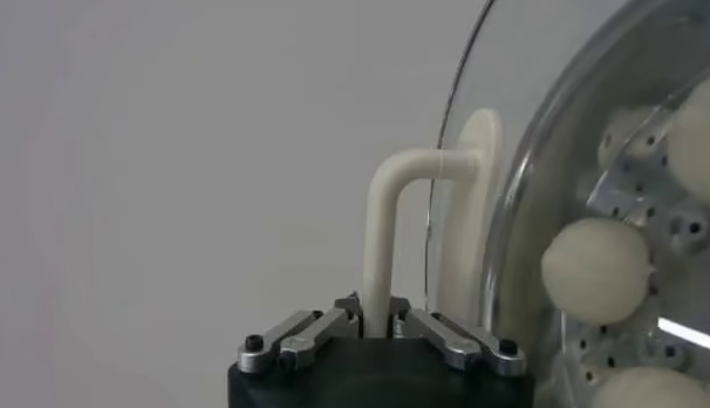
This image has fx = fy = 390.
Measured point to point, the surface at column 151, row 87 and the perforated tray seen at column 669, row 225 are 22.3 inches apart.
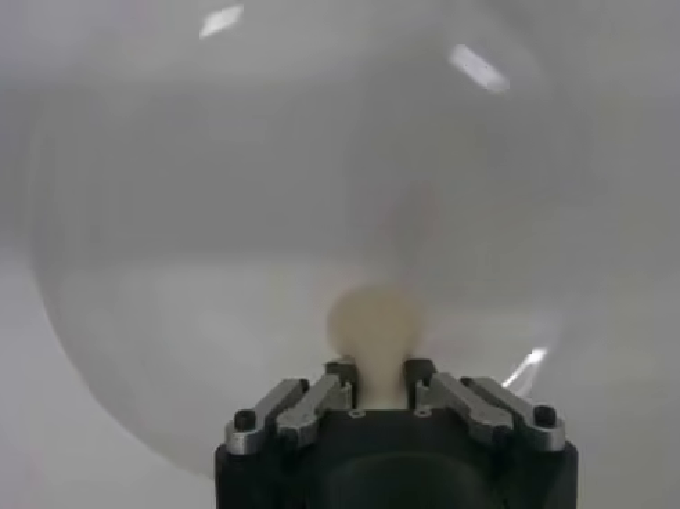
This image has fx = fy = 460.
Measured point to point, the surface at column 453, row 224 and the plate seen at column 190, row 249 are 6.2 inches apart.
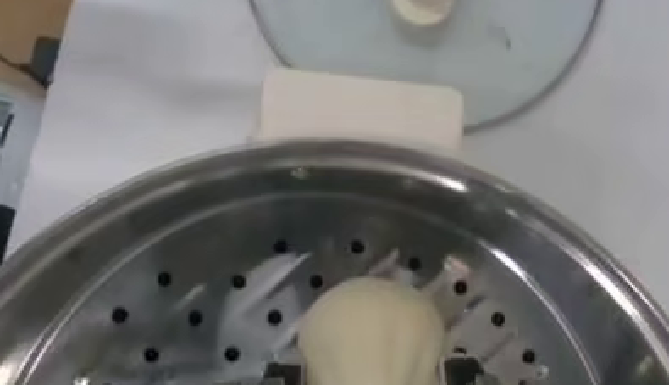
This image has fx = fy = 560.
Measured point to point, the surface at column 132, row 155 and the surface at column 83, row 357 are 7.9 inches apart.
